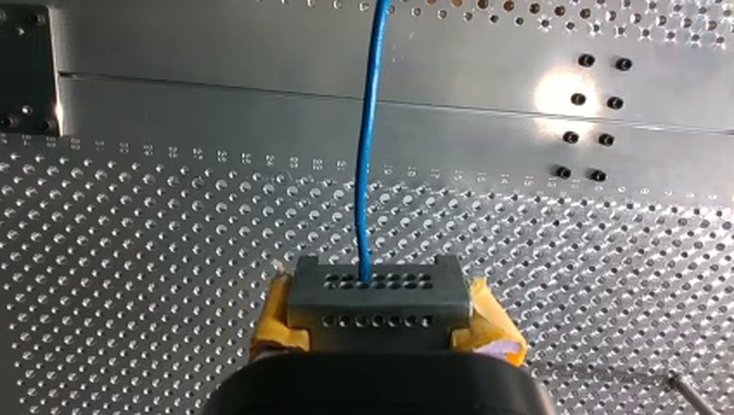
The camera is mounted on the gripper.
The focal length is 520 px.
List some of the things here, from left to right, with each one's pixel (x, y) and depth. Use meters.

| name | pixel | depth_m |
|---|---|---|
| black metal plate | [28, 90] | 0.416 |
| metal rod | [677, 381] | 0.500 |

